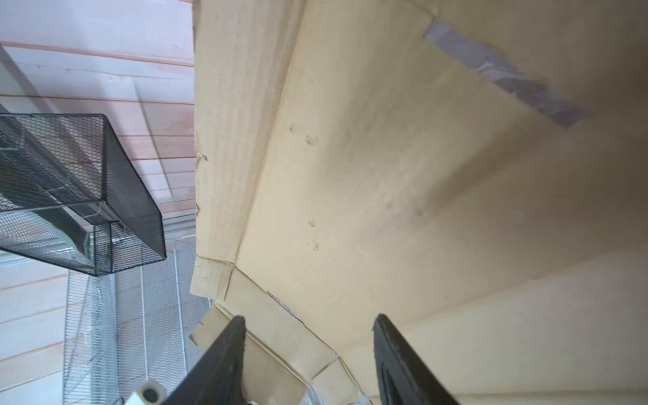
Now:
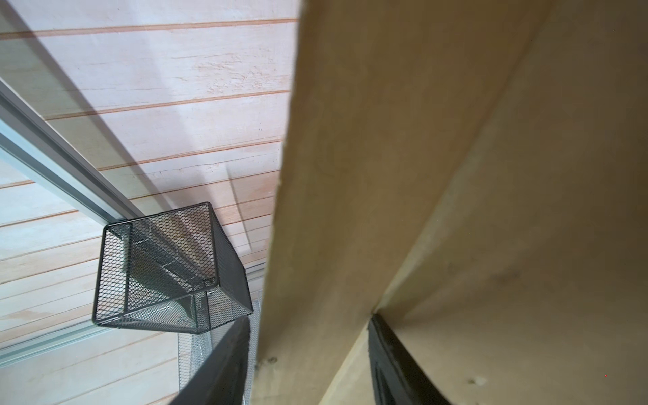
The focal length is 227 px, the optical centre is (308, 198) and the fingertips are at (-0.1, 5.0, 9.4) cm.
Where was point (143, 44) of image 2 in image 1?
out of view
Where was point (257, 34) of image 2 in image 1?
out of view
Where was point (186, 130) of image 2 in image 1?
[74, 18]
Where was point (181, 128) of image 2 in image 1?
[66, 13]
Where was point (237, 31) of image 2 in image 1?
out of view
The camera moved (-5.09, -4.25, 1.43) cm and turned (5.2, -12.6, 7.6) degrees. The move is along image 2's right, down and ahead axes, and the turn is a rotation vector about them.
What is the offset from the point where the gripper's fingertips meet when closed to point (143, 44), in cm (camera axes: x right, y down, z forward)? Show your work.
Same point in image 1: out of view, so can't triangulate
Estimated depth ≈ 19.5 cm
Right of the camera ≈ -14.2 cm
Down from the camera ≈ -12.4 cm
Offset = (right, down, depth) − fingertips = (-14.2, -12.4, 19.5) − (-0.1, 5.0, 9.4) = (-14.1, -17.4, 10.1) cm
Between the fingers? no
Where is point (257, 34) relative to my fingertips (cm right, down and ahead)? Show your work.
Same point in image 1: out of view, so can't triangulate
Estimated depth ≈ 21.4 cm
Right of the camera ≈ -4.8 cm
Down from the camera ≈ -14.5 cm
Offset = (right, down, depth) − fingertips = (-4.8, -14.5, 21.4) − (-0.1, 5.0, 9.4) = (-4.7, -19.5, 12.0) cm
Between the fingers? no
